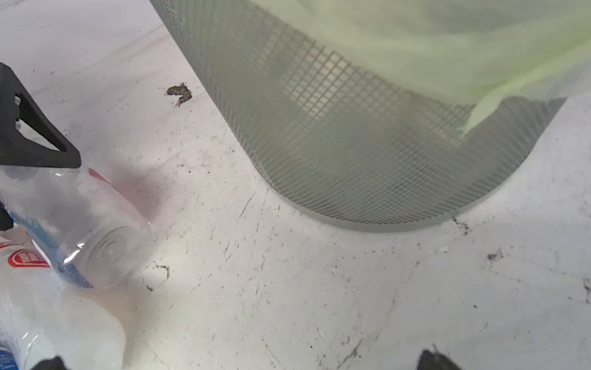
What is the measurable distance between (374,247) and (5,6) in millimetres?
650

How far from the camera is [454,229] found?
254 millimetres

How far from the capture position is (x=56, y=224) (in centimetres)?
23.9

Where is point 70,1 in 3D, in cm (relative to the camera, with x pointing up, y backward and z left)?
(24.6, -47.8, 32.4)

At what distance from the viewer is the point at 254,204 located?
0.28m

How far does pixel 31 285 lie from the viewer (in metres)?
0.22

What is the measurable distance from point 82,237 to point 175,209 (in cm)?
7.9

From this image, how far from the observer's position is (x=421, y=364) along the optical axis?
10.2cm

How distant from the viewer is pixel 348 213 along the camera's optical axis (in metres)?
0.23

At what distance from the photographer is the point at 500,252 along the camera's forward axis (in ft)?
0.80

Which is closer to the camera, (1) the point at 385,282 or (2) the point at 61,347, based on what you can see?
(2) the point at 61,347

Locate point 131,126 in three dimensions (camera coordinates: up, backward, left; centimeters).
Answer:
(5.4, -34.5, 16.4)

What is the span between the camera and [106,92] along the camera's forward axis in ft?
1.23

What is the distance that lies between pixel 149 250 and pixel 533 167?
26.9cm

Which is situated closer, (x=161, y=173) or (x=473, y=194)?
(x=473, y=194)

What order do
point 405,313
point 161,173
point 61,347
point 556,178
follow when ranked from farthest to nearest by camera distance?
point 161,173 → point 556,178 → point 405,313 → point 61,347

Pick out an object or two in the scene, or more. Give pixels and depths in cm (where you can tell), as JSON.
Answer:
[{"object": "bin", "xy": [345, 100]}, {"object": "red-capped bottle", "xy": [11, 295], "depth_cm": 22.0}]

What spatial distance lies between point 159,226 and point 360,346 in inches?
6.58
